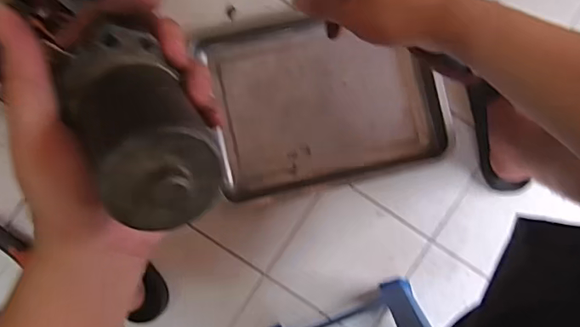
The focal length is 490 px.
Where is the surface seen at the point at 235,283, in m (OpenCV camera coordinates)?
(-0.090, 0.197, 0.800)

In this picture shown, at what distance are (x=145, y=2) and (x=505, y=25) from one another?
221 millimetres

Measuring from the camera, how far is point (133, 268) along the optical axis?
0.267 meters

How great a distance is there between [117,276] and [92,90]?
98mm

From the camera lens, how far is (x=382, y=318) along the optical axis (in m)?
0.799

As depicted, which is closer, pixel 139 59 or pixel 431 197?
pixel 139 59

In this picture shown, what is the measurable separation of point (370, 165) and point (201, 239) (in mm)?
304

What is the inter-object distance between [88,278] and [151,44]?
12.0 centimetres

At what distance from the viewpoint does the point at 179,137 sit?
0.594 ft

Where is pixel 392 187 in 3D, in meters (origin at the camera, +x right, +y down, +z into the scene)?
(0.169, 0.040, 0.804)

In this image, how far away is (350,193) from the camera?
2.643 feet

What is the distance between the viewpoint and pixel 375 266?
79.7 cm

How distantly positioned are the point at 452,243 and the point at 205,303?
417 mm

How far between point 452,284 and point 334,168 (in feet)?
0.888

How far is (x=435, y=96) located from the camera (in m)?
0.778

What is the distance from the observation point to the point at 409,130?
794mm

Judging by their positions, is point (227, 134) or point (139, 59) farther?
point (227, 134)

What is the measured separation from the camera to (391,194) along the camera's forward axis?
0.805 m

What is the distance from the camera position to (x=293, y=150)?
2.667 ft

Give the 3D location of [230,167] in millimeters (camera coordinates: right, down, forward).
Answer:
(-96, 6, 790)
